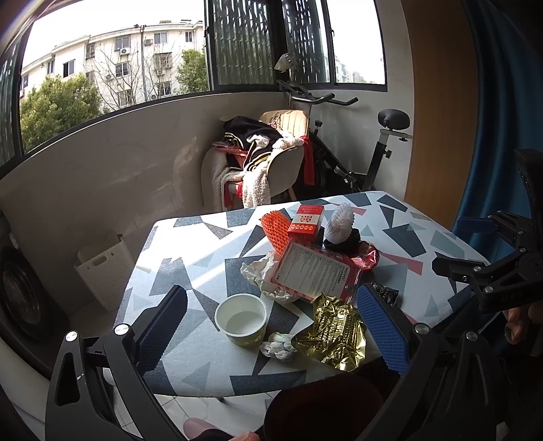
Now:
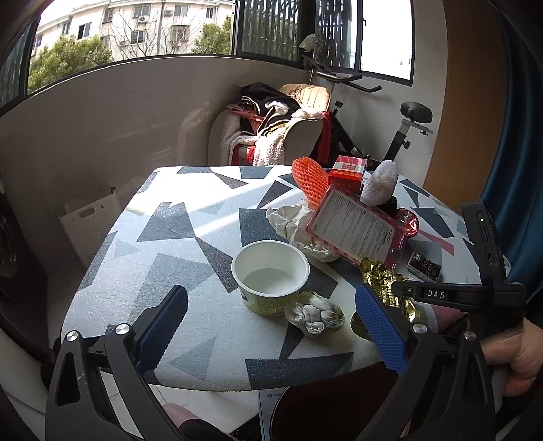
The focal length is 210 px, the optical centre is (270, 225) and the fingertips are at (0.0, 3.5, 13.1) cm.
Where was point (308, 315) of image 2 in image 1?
[274, 348]
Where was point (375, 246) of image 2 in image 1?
[331, 285]
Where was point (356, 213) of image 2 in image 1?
[312, 260]
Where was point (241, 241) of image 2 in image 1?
[227, 290]
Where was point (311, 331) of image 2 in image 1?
[278, 357]
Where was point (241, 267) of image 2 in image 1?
[222, 314]
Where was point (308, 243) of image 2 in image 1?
[273, 290]
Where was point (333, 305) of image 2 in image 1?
[291, 338]
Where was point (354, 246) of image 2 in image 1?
[311, 287]
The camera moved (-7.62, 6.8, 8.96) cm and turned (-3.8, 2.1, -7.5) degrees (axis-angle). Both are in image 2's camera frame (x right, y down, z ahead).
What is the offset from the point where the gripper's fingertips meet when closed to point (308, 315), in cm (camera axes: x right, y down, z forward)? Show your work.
Match in image 1: (274, 348)
Lens distortion: too large to triangulate
Depth by eye ≈ 19.9 cm
Right of the camera ≈ 4.0 cm
Down from the camera ≈ 9.3 cm
Offset = (right, down, depth) − fingertips = (4.0, 9.3, 19.9) − (0.0, 3.5, 13.1) = (4.0, 5.8, 6.8) cm
Between the fingers? no
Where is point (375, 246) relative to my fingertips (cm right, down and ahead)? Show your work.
Match in image 1: (331, 285)
Lens distortion: too large to triangulate
Depth by eye ≈ 29.4 cm
Right of the camera ≈ 16.3 cm
Down from the camera ≈ 3.3 cm
Offset = (right, down, depth) − fingertips = (16.3, 3.3, 29.4) − (0.0, 3.5, 13.1) = (16.3, -0.2, 16.3) cm
Between the fingers? no
